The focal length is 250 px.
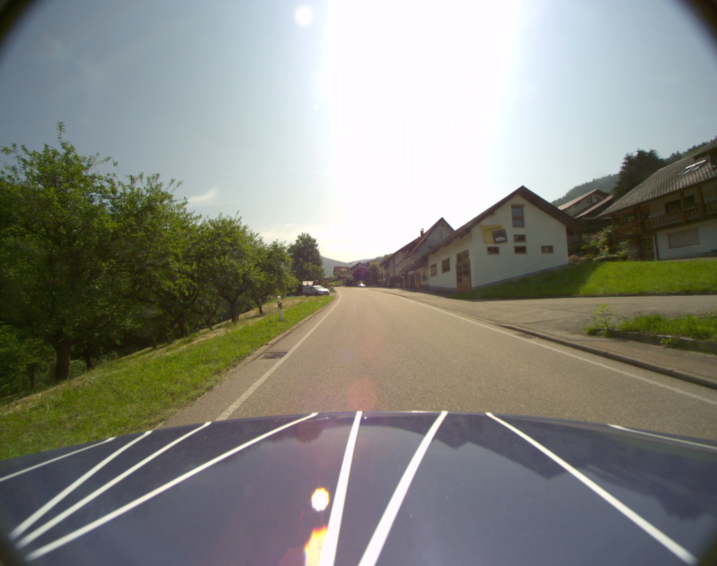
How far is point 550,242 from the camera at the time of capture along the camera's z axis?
72.6ft

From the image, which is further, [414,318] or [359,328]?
[414,318]

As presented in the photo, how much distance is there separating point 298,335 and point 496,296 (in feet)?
47.7

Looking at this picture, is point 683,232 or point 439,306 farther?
point 683,232

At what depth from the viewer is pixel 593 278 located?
15.3 m

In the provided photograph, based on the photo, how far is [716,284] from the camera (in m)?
9.83

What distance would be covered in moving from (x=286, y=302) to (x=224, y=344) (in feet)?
82.1

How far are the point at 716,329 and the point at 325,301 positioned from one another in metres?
18.7

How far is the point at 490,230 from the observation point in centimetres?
2192

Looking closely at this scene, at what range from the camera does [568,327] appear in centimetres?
764

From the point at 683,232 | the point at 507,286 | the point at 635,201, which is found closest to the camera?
the point at 507,286

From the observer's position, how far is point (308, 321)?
11.1 metres

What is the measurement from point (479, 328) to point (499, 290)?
10.9m

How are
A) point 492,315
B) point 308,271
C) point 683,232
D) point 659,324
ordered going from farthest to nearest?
point 308,271 → point 683,232 → point 492,315 → point 659,324

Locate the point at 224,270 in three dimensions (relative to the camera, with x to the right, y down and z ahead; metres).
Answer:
(-5.67, -0.65, 10.53)

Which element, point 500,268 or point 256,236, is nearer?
point 256,236

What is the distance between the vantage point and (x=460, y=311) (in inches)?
518

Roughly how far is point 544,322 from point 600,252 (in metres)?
31.6

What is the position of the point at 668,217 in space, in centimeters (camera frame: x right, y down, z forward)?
(2626, -583, 2143)

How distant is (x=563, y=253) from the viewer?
2208 centimetres

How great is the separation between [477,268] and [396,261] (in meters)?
48.3

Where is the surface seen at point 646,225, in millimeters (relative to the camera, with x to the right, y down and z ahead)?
(26152, -5463, 22975)

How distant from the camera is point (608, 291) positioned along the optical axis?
1281 cm
